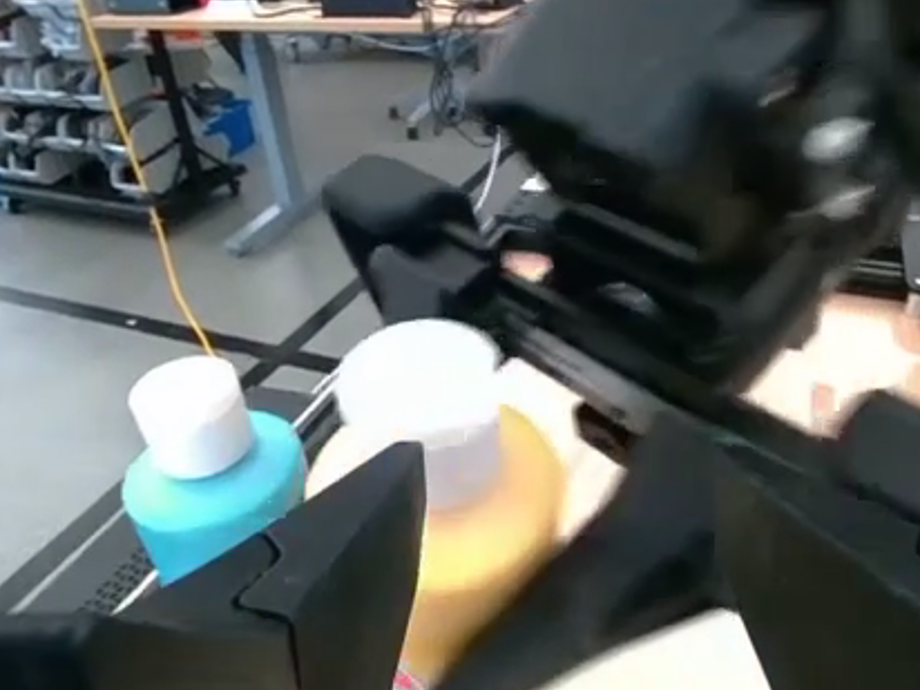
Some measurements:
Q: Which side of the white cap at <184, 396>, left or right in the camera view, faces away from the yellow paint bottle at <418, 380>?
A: left
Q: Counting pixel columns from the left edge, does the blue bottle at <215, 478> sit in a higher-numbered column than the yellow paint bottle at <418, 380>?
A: no
